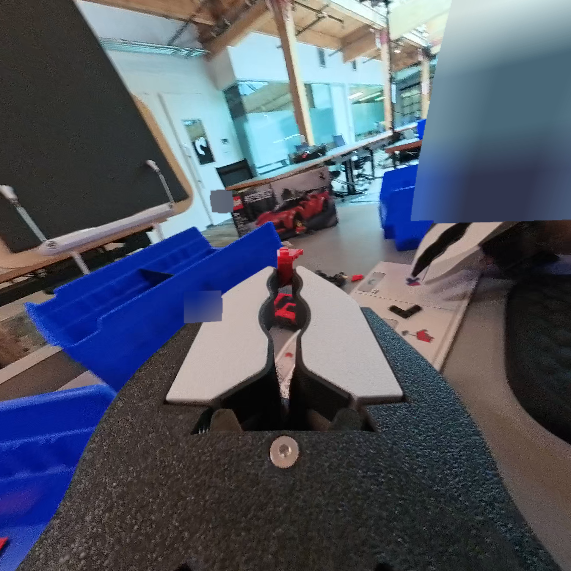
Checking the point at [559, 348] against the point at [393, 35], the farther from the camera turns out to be the point at [393, 35].
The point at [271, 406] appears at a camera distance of 7.5 inches.
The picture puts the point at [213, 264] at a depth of 11.5 inches.
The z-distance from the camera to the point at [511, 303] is 8.7 inches.
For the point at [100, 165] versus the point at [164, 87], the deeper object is the point at [164, 87].
